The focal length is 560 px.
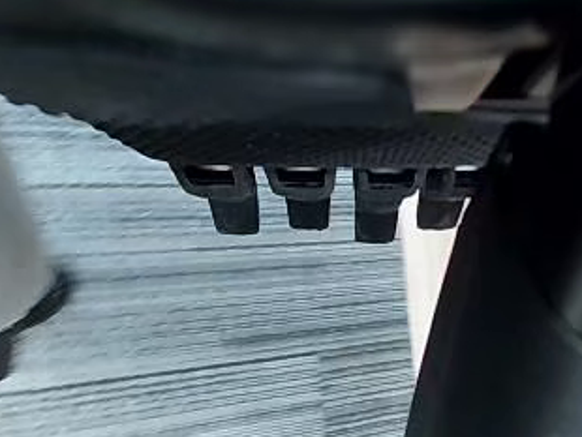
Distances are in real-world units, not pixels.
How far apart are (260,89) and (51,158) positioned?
566mm

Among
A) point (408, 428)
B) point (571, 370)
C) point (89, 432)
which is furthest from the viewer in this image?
point (89, 432)

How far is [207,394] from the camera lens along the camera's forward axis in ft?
1.892

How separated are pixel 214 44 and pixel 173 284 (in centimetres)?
55.4

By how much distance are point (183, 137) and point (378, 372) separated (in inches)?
23.70

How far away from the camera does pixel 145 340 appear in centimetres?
57.0

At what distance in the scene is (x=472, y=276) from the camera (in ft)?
0.174

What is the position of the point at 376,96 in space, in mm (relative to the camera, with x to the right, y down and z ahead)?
(8, -11, 56)

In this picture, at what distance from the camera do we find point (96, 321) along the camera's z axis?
56.0 centimetres

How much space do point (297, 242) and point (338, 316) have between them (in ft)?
0.311

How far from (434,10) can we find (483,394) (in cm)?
3.2

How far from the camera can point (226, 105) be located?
0.060 m

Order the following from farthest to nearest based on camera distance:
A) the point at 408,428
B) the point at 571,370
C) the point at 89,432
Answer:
1. the point at 89,432
2. the point at 408,428
3. the point at 571,370

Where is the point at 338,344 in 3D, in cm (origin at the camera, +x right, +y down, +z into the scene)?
(5.4, 14.1, 62.7)

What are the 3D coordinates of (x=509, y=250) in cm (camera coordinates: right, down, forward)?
(1.9, 0.3, 4.8)

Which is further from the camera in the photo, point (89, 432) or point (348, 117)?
point (89, 432)

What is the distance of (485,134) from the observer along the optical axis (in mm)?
62

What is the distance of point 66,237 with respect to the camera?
56.7 centimetres

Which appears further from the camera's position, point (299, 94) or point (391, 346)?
point (391, 346)

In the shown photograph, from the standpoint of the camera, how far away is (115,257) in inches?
22.68

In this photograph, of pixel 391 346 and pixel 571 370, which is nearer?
pixel 571 370

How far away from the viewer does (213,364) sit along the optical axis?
0.583 metres

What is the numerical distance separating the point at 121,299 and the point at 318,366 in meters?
0.217
